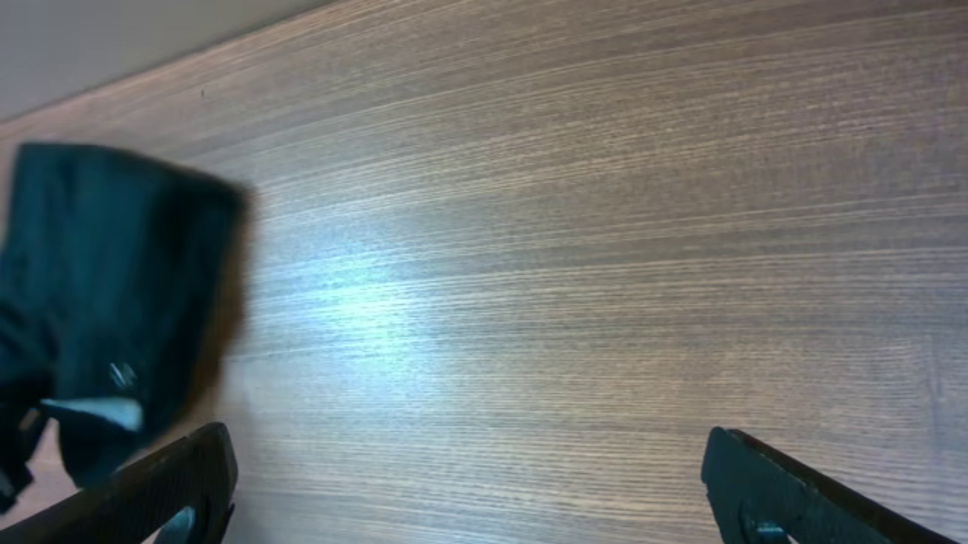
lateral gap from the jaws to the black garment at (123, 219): left by 0.278 m
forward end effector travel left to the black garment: 0.284 m
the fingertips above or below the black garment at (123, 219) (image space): below
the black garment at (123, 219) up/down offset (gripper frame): down by 0.049 m
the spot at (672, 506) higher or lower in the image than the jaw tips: lower
